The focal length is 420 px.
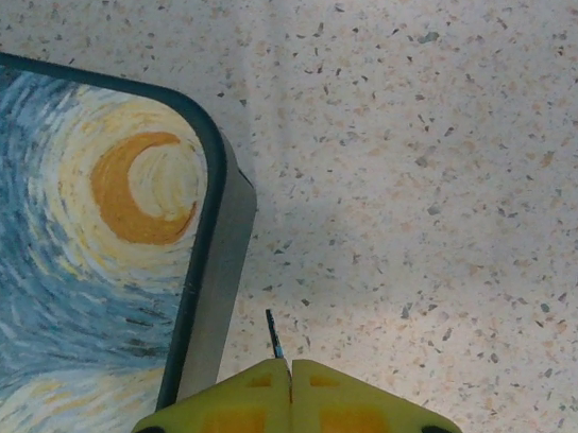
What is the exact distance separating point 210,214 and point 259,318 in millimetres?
82

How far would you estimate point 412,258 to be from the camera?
14.4cm

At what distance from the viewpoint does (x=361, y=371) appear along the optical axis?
14.3 cm

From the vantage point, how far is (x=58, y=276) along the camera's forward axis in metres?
0.07

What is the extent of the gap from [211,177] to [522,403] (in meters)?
0.14

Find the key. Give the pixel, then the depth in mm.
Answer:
[274, 335], 139 mm

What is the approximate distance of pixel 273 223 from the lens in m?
0.15

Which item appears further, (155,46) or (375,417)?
(155,46)

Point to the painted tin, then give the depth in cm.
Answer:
(51, 236), 7.1 cm

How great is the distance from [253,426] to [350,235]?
0.276 ft

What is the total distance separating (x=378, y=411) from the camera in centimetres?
6.9

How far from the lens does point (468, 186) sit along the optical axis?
0.476 ft

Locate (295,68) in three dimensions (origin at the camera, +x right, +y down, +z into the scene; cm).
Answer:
(0.2, -5.2, 14.9)

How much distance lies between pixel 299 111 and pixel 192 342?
9.7cm

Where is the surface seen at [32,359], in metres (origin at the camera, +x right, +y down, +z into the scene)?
(-0.045, 0.025, 0.070)

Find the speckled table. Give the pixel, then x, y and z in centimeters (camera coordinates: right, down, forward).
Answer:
(454, 128), at (5.8, -3.1, 14.6)

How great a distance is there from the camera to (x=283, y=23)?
14.9 centimetres

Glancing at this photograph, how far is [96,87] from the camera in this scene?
0.07m

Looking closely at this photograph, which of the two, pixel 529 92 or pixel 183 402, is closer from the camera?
pixel 183 402
